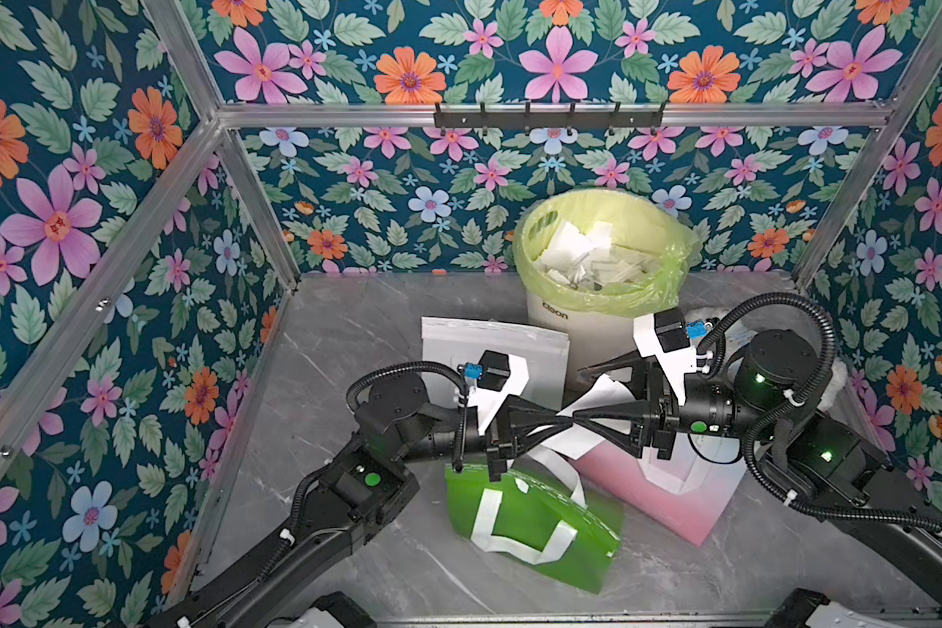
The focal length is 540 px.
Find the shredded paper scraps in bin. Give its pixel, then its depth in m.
(591, 258), 1.018 m
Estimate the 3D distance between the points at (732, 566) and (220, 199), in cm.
109.5
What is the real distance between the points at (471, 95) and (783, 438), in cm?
74.5
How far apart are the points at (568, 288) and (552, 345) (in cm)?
9.3
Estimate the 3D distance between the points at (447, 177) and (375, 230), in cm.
21.7
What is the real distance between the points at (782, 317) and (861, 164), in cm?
33.2
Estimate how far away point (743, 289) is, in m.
1.207
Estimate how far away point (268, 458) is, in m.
0.956
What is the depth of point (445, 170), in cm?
105.6
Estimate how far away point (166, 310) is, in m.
0.859
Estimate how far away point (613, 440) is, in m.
0.543
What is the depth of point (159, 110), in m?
0.835
